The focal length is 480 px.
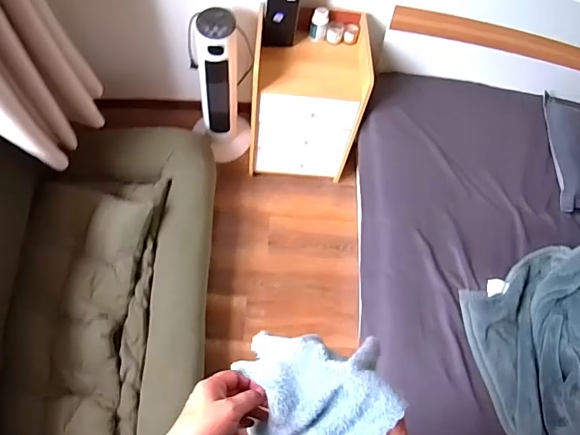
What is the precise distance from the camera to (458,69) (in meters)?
1.399

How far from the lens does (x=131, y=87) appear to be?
1.513m

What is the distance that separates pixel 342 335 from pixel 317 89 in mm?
771

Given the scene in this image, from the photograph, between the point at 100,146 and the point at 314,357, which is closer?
the point at 314,357

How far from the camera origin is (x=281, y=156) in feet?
5.314

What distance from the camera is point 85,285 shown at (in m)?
1.346

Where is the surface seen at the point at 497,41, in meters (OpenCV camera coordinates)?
(0.672, -0.559, 1.353)

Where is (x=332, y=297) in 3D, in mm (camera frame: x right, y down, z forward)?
(144, 267, 1578)

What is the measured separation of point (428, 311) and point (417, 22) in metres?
0.815

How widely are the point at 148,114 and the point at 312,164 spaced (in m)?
0.617

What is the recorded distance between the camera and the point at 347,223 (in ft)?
5.626

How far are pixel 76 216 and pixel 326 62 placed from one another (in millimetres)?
904

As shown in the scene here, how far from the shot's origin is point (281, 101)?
1.378 m

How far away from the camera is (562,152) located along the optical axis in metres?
1.414

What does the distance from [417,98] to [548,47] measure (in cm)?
50.1

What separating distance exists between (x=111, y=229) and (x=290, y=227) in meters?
0.621

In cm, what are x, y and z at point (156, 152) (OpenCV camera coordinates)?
(-44.5, -21.9, 154.9)

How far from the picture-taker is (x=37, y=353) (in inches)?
48.67

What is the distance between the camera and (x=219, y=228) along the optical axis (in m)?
1.686
